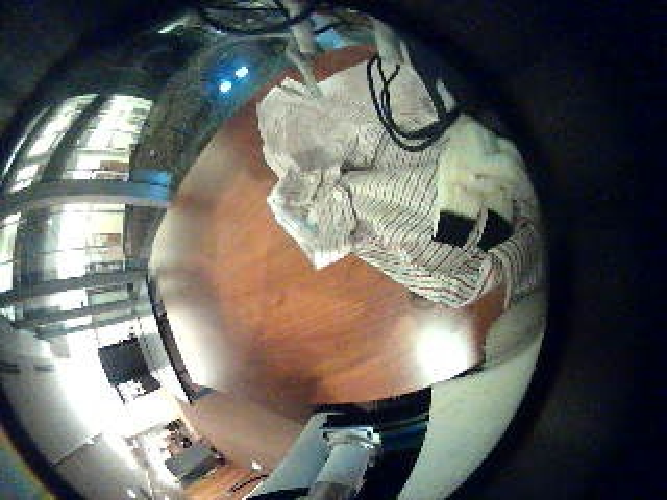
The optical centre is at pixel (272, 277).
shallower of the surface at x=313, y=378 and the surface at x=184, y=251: The surface at x=313, y=378
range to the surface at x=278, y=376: 248 mm
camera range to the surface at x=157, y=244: 529 mm
